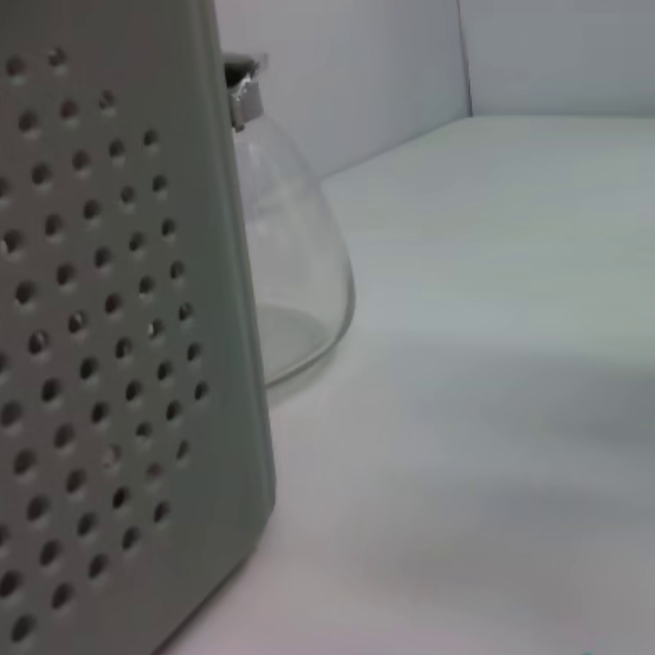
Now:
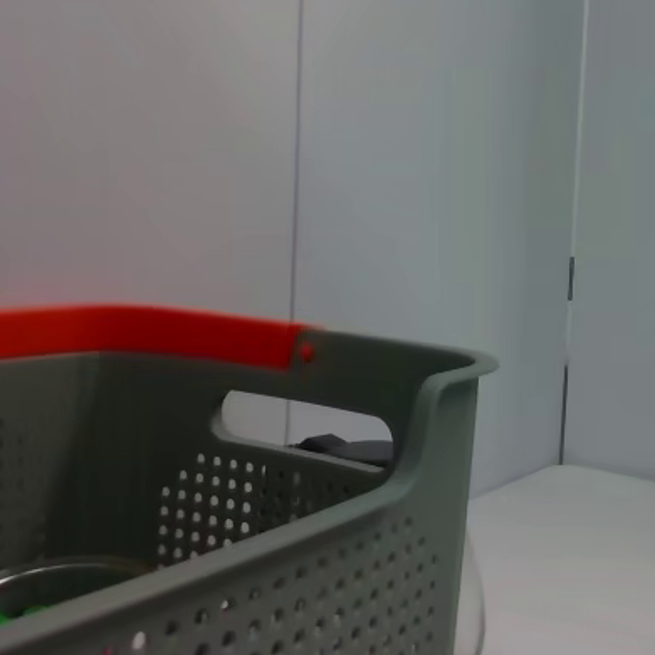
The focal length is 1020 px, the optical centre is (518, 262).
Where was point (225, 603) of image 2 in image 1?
out of view
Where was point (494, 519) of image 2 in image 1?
[386, 176]
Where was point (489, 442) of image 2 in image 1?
[370, 90]
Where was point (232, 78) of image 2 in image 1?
out of view
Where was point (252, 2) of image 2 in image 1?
out of view
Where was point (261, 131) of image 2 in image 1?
out of view
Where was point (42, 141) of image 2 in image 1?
out of view
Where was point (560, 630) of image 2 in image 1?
[464, 276]
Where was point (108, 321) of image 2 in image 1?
out of view
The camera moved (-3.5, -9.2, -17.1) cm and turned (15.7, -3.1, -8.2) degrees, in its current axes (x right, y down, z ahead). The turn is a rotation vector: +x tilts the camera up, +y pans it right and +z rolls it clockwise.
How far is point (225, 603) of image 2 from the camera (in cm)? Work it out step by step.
In image 1: out of view, so can't triangulate
Estimated depth ≈ 29.8 cm
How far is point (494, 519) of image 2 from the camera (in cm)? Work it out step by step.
In image 1: (386, 176)
Lens distortion: small
Corrected for the turn = (386, 176) rotated by (-15.7, 3.1, 8.2) degrees = (434, 443)
Parallax in y = 443 - 519 = -76 px
Pixels from centre = 443 - 262 = 181 px
Depth = (focal length * move down - pixels from centre * move ahead) / parallax = (1020 * (-9.2) - 181 * (-17.1)) / (-76) = (-9384 - (-3095.1)) / (-76) = -6288.9 / (-76) = 82.7 cm
